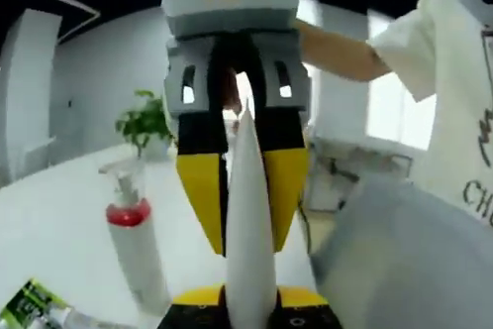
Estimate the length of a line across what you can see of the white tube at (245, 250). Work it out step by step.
True size ≈ 1.9 cm
Opposite edges: (226, 251), (273, 250)
Apparent size = sqrt((273 - 226)^2 + (251 - 250)^2) = 47 px
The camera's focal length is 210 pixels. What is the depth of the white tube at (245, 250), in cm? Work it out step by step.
Depth = focal length * true size / apparent size = 210 * 1.9 / 47 = 8.5 cm
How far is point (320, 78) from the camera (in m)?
2.109
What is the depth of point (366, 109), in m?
2.182
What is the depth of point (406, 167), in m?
2.262
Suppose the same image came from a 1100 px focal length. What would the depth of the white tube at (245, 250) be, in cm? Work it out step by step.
Depth = focal length * true size / apparent size = 1100 * 1.9 / 47 = 44.5 cm
